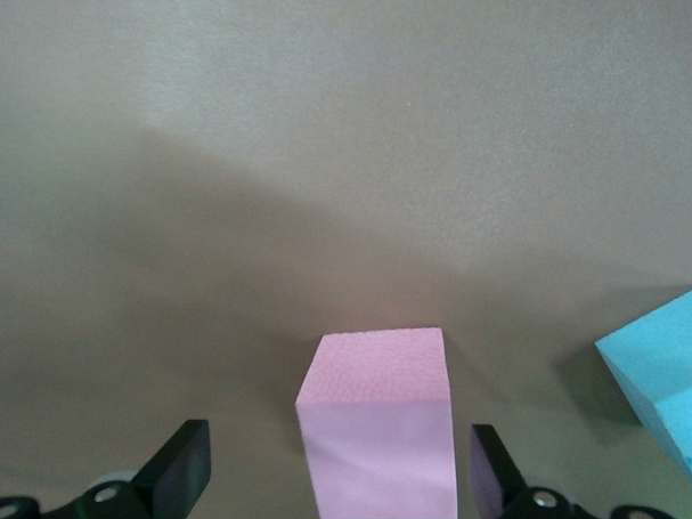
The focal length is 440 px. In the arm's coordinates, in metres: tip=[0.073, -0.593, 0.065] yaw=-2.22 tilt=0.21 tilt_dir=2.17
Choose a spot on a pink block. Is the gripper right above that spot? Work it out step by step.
Pink block: pixel (373, 402)
Spot straight below the gripper: (342, 434)
Offset right in the image ≈ 0.012 m
Offset up in the image ≈ 0.014 m
Image right, in the arm's axes = (cos(yaw), sin(yaw)) = (cos(-2.22), sin(-2.22)) = (-0.605, -0.797)
Image up, in the arm's axes = (-sin(yaw), cos(yaw)) = (0.797, -0.605)
Move = offset right · image right + offset up · image up = 0.012 · (-0.605, -0.797) + 0.014 · (0.797, -0.605) = (0.004, -0.018) m
New position = tip + move = (0.073, -0.593) + (0.004, -0.018) = (0.077, -0.611) m
Distance to move = √(0.004² + (-0.018)²) = 0.018 m
Lined up (within 0.02 m)? 0.018 < 0.02, so yes
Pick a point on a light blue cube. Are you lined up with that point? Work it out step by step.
Light blue cube: pixel (667, 359)
Spot straight below the gripper: (342, 434)
Offset right in the image ≈ 0.137 m
Offset up in the image ≈ 0.017 m
Image right, in the arm's axes = (cos(yaw), sin(yaw)) = (cos(-2.22), sin(-2.22)) = (-0.605, -0.797)
Image up, in the arm's axes = (-sin(yaw), cos(yaw)) = (0.797, -0.605)
Move = offset right · image right + offset up · image up = 0.137 · (-0.605, -0.797) + 0.017 · (0.797, -0.605) = (-0.069, -0.119) m
New position = tip + move = (0.073, -0.593) + (-0.069, -0.119) = (0.004, -0.712) m
Distance to move = √((-0.069)² + (-0.119)²) = 0.138 m
Lined up (within 0.02 m)? 0.138 ≥ 0.02, so no
